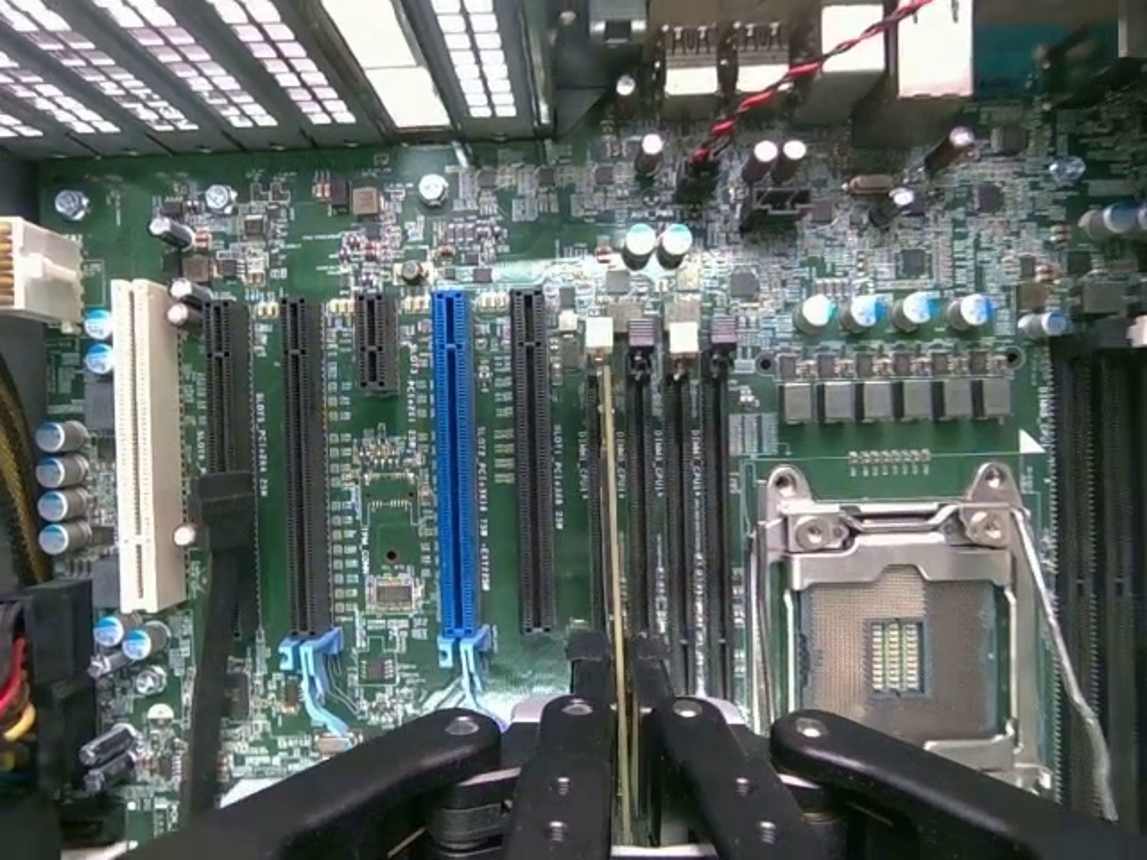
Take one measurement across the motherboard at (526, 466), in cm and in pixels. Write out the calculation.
Physical size ~ 27.0 cm
Opposite edges: (58, 491), (1053, 438)
Size in pixels = sqrt((1053 - 58)**2 + (491 - 438)**2) = 996 px
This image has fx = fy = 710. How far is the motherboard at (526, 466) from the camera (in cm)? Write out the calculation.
Depth = focal length * physical size / size in pixels = 710 * 27.0 / 996 = 19.2 cm
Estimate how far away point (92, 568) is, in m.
0.19
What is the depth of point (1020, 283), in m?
0.19
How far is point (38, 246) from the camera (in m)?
0.18
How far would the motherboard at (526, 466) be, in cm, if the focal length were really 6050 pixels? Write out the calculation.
Depth = focal length * physical size / size in pixels = 6050 * 27.0 / 996 = 164.0 cm
